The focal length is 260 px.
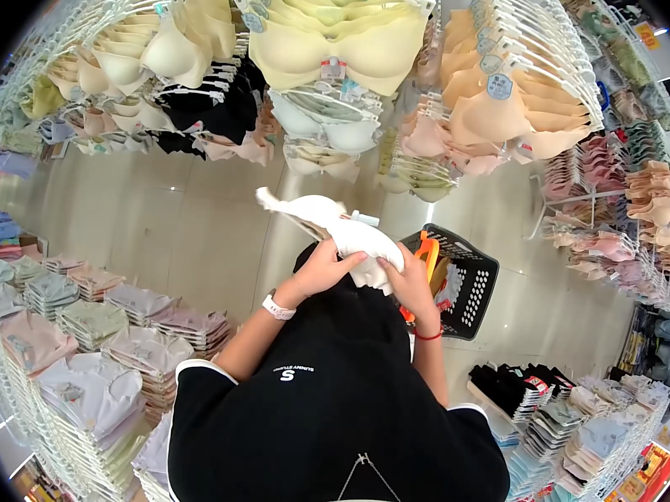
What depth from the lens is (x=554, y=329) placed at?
1482 millimetres

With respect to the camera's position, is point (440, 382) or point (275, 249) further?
point (275, 249)

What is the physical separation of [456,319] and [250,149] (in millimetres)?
1213

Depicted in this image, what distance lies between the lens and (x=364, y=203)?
4.957 ft

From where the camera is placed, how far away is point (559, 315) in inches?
59.08

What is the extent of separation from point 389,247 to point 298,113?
47.4 cm

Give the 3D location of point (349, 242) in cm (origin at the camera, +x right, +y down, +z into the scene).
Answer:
(2.1, -1.2, 37.4)

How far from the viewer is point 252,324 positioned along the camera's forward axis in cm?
37.1

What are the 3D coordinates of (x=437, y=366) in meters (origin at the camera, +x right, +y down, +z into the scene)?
(0.171, 0.192, 0.378)

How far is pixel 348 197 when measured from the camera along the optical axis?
1.43m

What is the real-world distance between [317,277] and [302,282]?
0.02 metres

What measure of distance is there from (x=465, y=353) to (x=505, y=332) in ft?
1.13

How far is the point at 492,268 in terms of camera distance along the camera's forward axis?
1.01 metres

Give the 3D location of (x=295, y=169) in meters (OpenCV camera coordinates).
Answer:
(-0.164, -0.340, 1.029)

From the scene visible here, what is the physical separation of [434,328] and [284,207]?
1.089ft

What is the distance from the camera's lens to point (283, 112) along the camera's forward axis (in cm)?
63.1

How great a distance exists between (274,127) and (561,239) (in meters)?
1.53

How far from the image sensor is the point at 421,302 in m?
0.38

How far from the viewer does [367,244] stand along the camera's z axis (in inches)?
14.68
